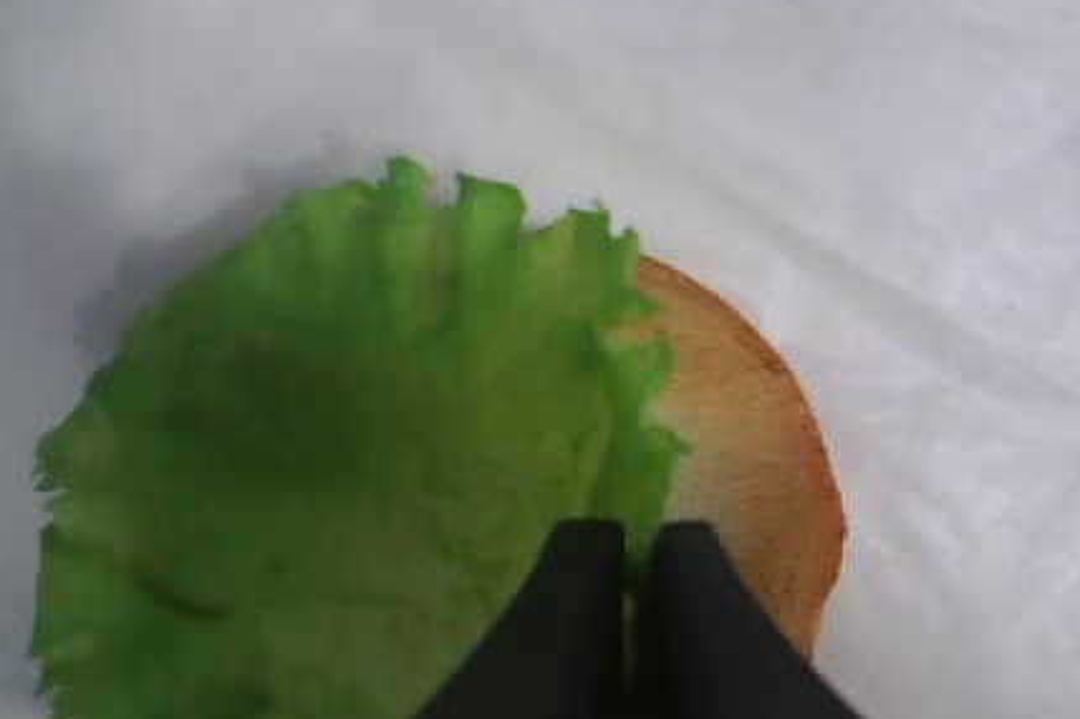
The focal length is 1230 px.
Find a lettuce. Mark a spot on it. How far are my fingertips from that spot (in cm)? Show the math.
Where the fingertips would meet: pixel (640, 585), depth ≈ 12.2 cm
Lettuce: pixel (314, 526), depth ≈ 16.3 cm
Ahead = object depth - fingertip depth = 16.3 - 12.2 = 4.1 cm
Right of the fingertips ≈ -4.3 cm
Down from the fingertips ≈ 0.0 cm
Straight-line distance = sqrt(ahead^2 + right^2 + down^2) = sqrt(4.1^2 + (-4.3)^2 + 0.0^2) = 5.9 cm
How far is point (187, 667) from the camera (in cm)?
16.3
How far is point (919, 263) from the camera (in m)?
0.177
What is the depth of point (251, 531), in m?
0.165
